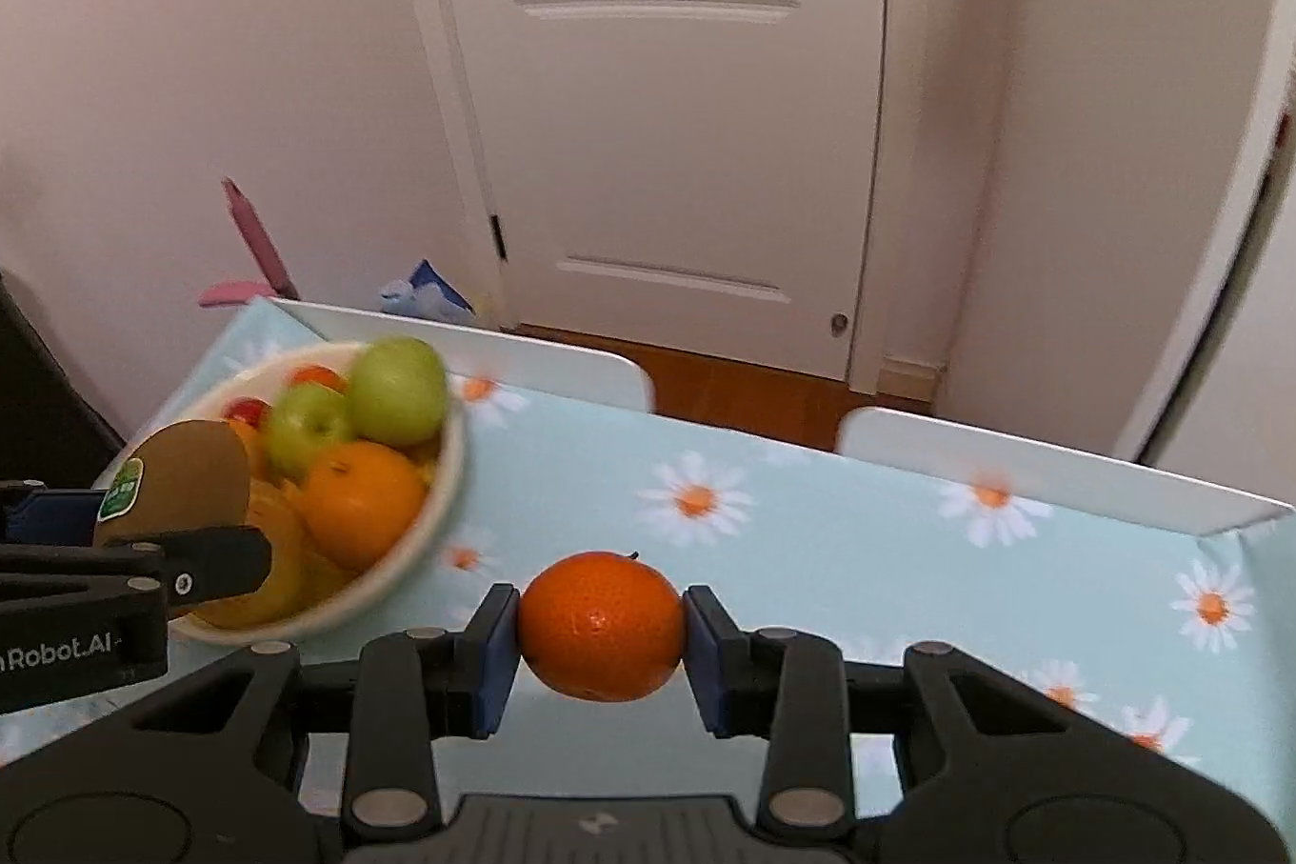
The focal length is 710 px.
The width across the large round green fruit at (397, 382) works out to 5.0 centimeters.
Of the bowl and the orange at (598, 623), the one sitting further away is the bowl.
